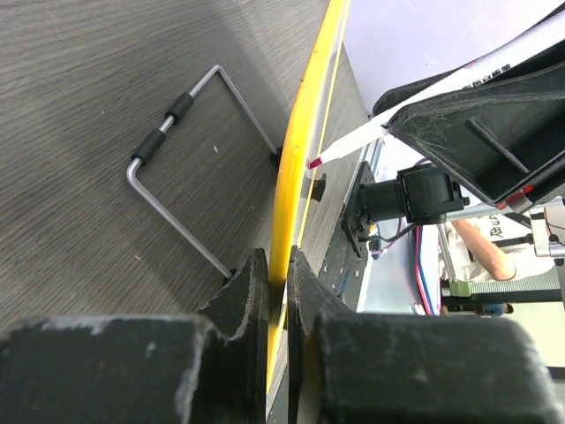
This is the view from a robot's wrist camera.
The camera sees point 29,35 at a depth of 17 centimeters.
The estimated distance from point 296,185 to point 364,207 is 48 centimeters.
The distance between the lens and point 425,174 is 49 centimeters.
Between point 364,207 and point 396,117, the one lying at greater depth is point 364,207.
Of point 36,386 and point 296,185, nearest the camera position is point 36,386.
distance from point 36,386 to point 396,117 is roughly 15 centimeters
